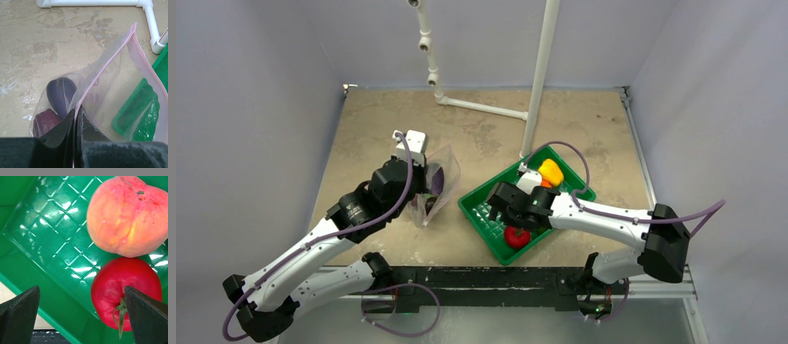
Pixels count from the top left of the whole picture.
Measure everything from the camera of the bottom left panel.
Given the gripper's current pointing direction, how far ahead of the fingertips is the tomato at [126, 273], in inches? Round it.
1 inch
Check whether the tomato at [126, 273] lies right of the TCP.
yes
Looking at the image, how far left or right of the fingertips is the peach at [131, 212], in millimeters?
right by 38 millimeters
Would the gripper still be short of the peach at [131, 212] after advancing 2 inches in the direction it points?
no
